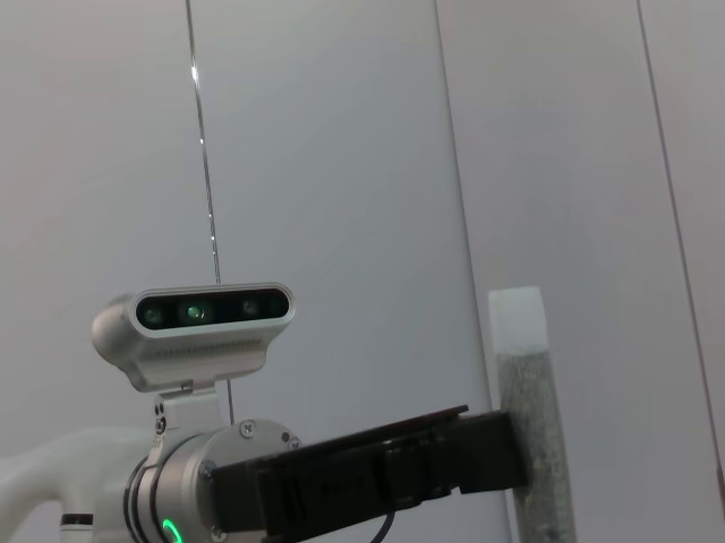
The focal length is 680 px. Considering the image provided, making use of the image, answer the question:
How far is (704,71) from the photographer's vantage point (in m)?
0.524

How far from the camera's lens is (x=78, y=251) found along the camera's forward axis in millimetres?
800

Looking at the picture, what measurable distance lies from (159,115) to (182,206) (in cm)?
11.4

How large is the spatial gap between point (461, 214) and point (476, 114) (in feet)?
0.458

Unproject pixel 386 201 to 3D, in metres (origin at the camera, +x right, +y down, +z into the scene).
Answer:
(0.022, -0.096, 0.922)

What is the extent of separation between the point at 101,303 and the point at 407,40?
1.752 ft

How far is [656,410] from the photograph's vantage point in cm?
61.3

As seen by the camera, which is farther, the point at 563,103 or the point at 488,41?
the point at 488,41

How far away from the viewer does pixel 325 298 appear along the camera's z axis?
883 mm

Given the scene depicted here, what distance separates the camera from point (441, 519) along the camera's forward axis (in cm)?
89.9

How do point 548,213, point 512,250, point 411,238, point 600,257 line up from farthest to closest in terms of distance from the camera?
1. point 411,238
2. point 512,250
3. point 548,213
4. point 600,257

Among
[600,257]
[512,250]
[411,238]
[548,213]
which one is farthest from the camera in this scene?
[411,238]

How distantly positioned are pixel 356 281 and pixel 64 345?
0.355m

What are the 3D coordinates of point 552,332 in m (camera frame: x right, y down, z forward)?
(0.202, 0.066, 0.765)

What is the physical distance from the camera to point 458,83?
3.036 ft

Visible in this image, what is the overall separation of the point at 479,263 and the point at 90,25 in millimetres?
568

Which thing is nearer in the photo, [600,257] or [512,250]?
[600,257]

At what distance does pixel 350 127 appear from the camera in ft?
3.008

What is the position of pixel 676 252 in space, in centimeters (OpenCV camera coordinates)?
(25.3, -1.7, 57.1)

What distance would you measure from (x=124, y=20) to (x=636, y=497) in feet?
2.564

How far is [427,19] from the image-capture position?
969 millimetres

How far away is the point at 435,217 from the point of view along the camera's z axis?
3.089 feet
